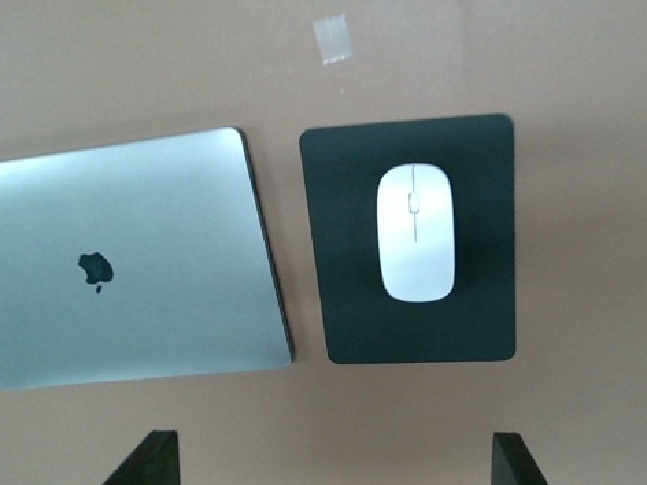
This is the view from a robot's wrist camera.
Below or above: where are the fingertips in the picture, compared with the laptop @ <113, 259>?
In the picture, the fingertips are below the laptop @ <113, 259>.
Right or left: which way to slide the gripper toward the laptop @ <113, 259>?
From what I can see, left.
